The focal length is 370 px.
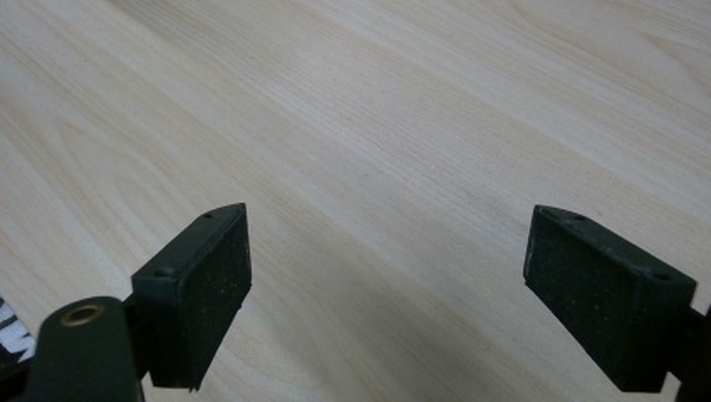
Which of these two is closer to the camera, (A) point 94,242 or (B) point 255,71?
(A) point 94,242

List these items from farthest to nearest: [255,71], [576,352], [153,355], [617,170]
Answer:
[255,71] → [617,170] → [576,352] → [153,355]

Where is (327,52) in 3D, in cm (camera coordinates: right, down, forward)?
(-1.3, -7.3, 17.8)

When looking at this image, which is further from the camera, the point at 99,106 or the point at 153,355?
the point at 99,106

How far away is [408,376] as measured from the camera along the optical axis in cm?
12.5

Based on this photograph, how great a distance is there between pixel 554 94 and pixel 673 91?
48mm

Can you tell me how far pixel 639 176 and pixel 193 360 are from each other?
164 mm

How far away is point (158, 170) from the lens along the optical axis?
165 millimetres

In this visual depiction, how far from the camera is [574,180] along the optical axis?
0.144 meters

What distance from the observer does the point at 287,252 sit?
145 mm

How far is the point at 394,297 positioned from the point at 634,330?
3.10 inches

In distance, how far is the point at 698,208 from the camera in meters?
0.135

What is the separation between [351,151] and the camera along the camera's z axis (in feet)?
0.518

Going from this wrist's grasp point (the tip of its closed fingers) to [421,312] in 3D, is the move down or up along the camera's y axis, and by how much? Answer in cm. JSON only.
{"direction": "down", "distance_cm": 3.4}

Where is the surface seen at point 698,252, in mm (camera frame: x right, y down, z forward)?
(123, 18, 130)

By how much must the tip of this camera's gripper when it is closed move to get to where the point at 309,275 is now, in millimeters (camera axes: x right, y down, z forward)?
(-26, 23, 29)

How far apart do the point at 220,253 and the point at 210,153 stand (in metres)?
0.099

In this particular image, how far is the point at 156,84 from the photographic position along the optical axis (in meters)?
0.182

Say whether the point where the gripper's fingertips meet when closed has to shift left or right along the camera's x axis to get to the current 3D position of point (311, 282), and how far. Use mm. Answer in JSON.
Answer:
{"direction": "left", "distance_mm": 26}

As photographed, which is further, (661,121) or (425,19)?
(425,19)

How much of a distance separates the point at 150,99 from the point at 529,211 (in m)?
0.182

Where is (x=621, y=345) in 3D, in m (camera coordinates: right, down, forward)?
(0.051, 0.028, 0.069)

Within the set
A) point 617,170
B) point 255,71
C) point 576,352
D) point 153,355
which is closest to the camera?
point 153,355

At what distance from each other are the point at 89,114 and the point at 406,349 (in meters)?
0.185

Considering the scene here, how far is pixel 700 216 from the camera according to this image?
0.439 feet

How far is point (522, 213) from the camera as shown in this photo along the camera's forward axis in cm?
14.1

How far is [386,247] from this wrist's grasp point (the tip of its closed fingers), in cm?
3.2
